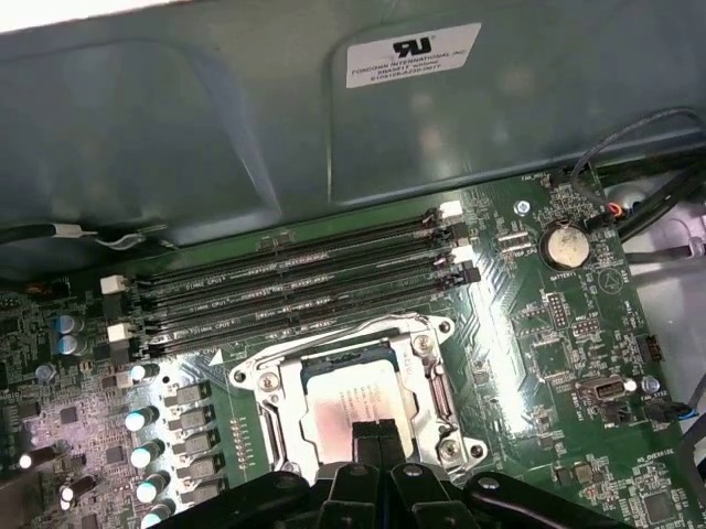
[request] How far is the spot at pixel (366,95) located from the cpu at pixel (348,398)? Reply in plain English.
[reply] Close to 12.4 centimetres.
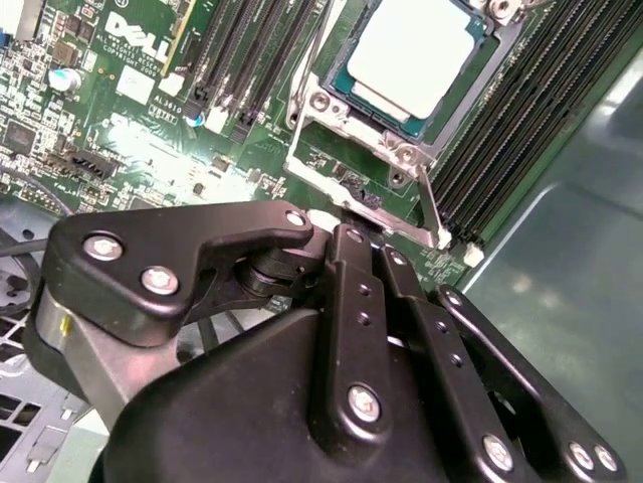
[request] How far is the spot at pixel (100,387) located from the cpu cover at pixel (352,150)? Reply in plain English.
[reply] Close to 14.7 centimetres.
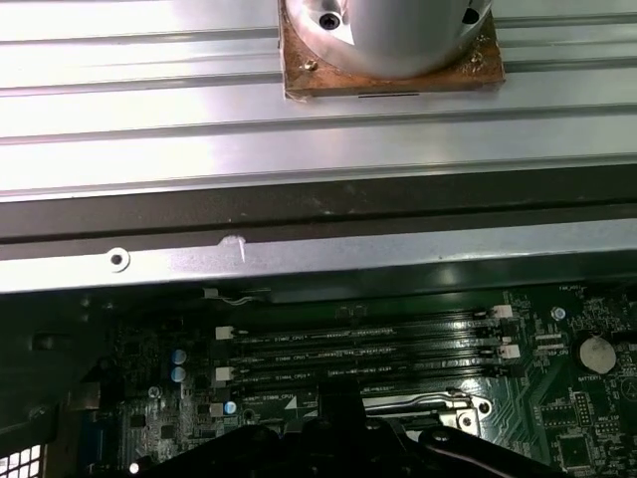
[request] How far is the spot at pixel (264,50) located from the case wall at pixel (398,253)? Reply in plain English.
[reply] Close to 25.8 centimetres.
